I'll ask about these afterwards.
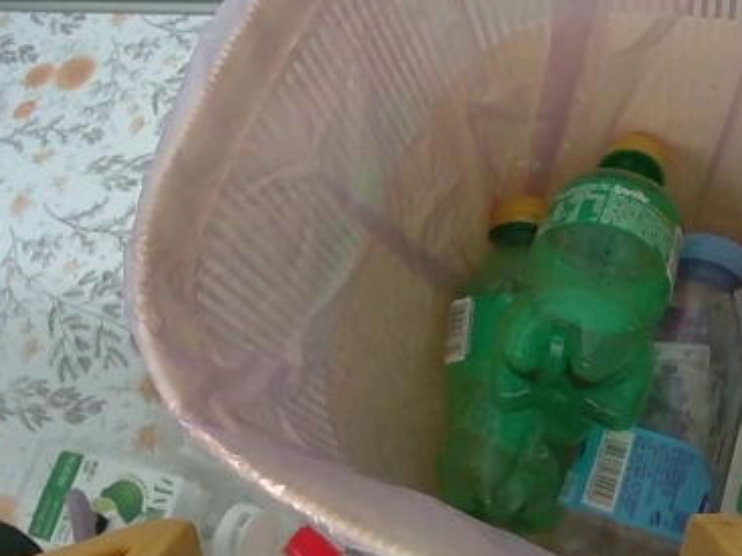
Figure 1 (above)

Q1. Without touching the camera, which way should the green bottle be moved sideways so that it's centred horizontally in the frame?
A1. left

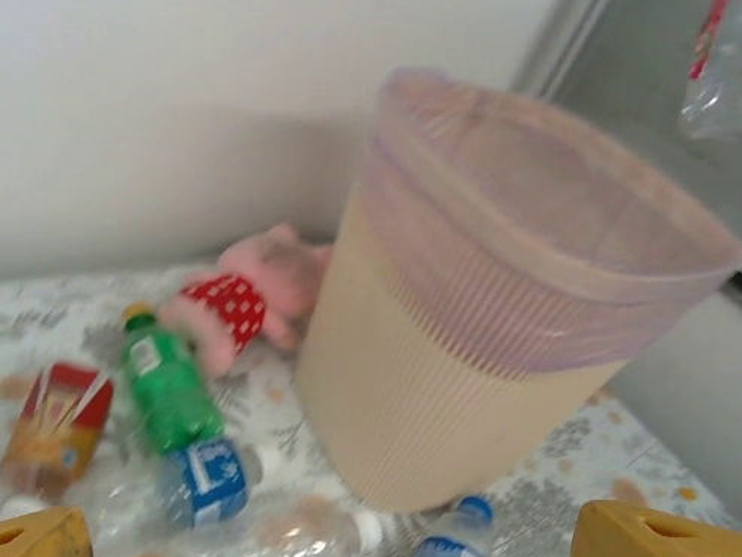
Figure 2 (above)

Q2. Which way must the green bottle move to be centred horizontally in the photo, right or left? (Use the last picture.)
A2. right

